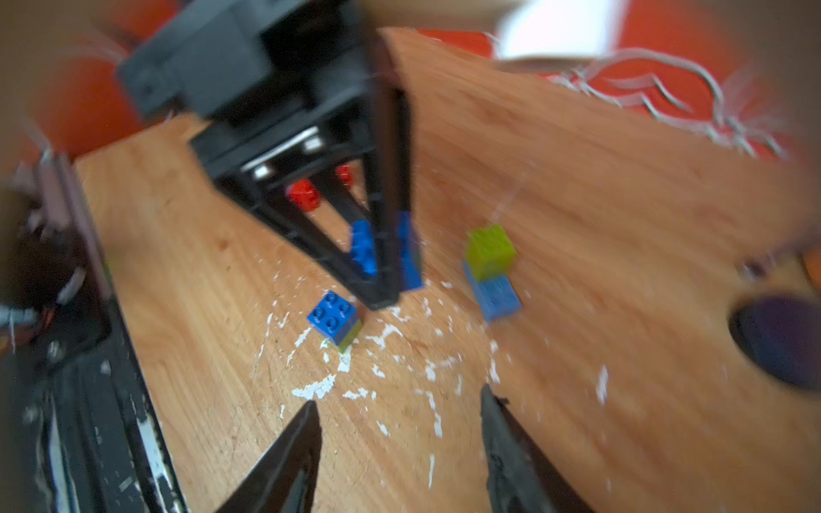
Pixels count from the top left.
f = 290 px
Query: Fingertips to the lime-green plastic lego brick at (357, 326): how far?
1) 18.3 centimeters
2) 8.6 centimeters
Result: 1
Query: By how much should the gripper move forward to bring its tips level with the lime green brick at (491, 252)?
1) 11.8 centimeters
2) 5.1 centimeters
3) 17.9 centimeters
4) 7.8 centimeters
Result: 3
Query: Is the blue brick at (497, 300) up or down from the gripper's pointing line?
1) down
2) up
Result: 1
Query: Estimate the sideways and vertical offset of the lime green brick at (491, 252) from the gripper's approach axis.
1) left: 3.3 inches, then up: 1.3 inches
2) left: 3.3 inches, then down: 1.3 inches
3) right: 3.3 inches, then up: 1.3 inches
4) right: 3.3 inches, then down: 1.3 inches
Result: 4
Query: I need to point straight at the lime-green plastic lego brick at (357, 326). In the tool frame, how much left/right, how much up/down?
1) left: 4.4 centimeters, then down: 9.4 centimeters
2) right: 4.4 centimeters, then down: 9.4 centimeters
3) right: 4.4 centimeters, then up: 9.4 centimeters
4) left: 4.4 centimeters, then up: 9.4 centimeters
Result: 1
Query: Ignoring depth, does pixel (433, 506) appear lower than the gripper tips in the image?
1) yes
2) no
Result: 1
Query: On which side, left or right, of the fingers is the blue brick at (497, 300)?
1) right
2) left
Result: 1
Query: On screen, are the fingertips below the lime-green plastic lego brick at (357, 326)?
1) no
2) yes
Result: 2
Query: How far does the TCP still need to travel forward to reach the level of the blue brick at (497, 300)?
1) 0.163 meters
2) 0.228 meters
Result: 1
